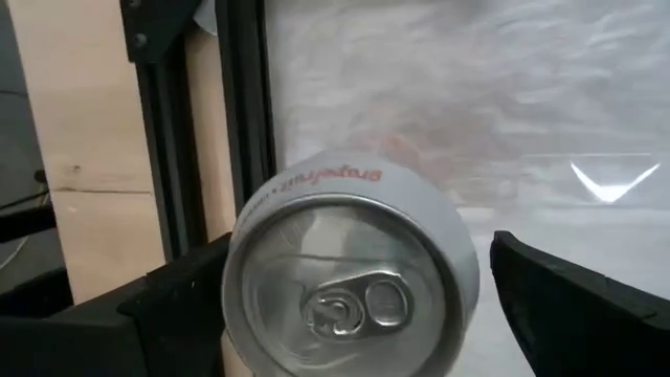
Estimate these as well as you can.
How far are you from the white-and-silver can? Measure from the fingertips. Give it in centimeters. Digits only.
Answer:
3.2
